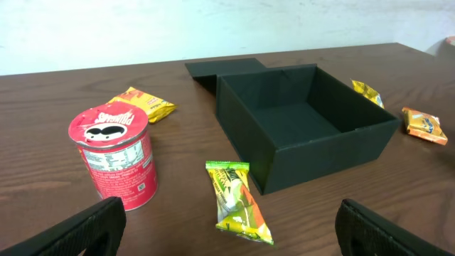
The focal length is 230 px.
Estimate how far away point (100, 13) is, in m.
0.497
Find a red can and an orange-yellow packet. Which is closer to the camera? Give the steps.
Red can: at (108, 131), depth ≈ 21.7 cm
Orange-yellow packet: at (422, 124), depth ≈ 40.4 cm
Compare the depths: 21.7 < 40.4
Closer to the camera: red can
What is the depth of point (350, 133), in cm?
28.0
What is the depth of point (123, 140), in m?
0.209
